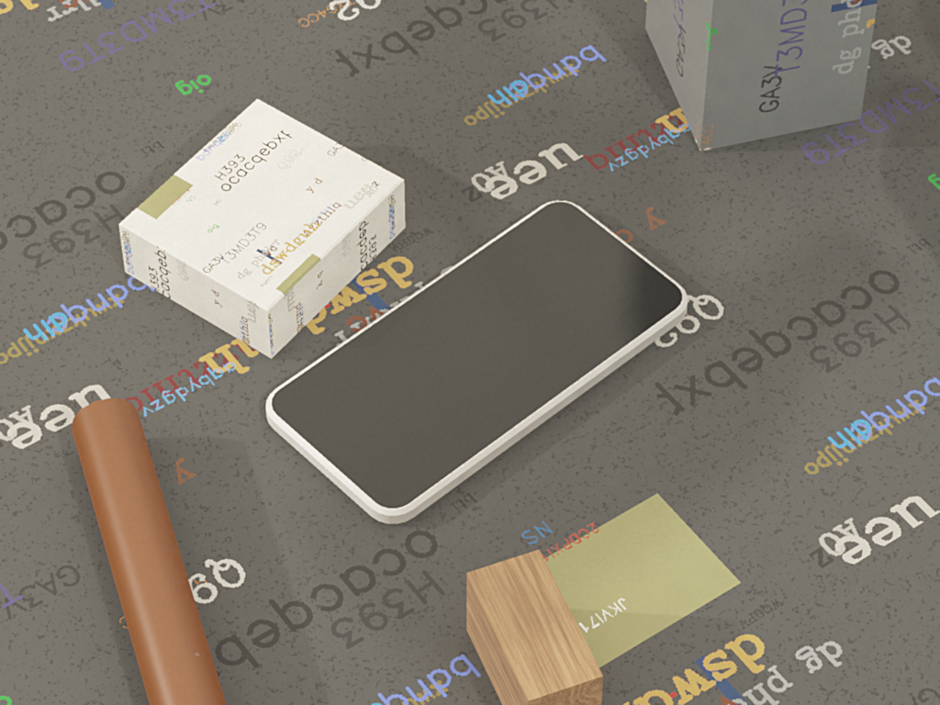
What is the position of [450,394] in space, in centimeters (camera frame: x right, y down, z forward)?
(-0.7, 1.6, 112.7)

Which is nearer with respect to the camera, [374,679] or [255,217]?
[374,679]

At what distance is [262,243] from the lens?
45.15 inches

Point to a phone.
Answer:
(475, 361)

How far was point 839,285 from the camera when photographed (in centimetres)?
117.2

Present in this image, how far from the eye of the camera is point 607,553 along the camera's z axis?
1.090 metres

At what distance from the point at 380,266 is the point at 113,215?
109 mm

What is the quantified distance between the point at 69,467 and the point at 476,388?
0.153 metres

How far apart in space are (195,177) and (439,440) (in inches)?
5.83

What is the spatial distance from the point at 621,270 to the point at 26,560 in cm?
25.4

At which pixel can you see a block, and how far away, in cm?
(529, 635), 102.6 cm

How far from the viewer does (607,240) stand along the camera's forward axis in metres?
1.176

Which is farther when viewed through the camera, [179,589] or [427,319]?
[427,319]

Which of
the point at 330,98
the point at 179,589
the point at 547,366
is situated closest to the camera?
the point at 179,589

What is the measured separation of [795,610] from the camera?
1074 millimetres

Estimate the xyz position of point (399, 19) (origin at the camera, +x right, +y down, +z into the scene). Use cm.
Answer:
(-2.9, -13.9, 126.6)

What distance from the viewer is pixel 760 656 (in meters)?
1.062

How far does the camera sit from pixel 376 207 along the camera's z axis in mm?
1161

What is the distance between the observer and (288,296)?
1.135m
